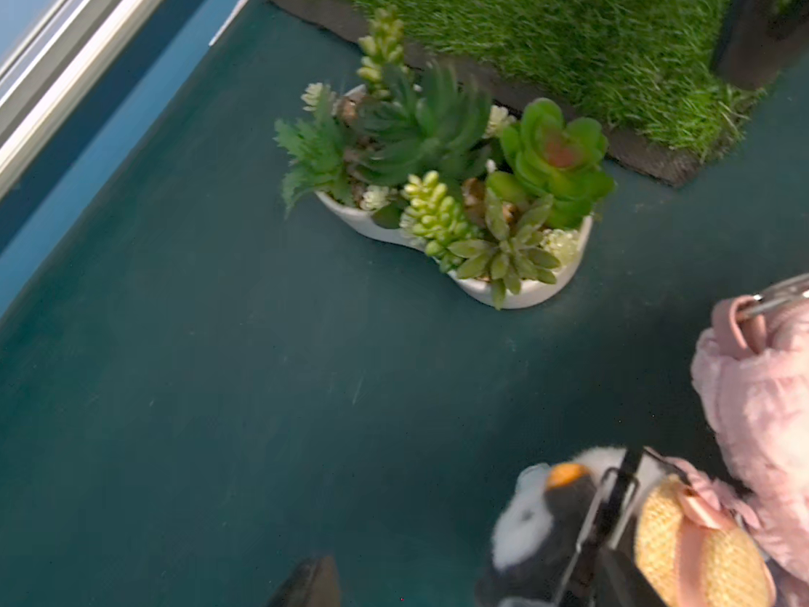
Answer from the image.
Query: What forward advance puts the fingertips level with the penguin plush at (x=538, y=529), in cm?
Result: approximately 2.9 cm
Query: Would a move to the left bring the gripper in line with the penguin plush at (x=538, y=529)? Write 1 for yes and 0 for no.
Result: 0
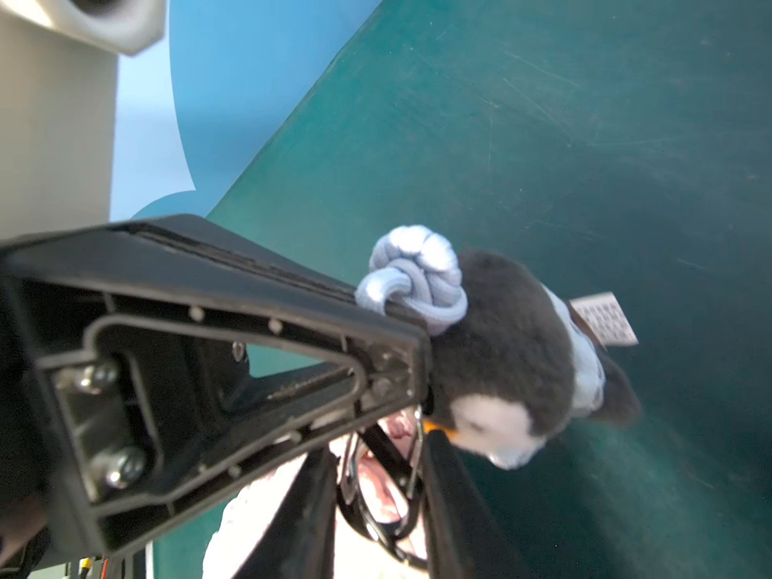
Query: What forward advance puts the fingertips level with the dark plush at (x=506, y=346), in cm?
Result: approximately 1.3 cm
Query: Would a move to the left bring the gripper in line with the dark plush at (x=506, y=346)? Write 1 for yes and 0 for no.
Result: 0
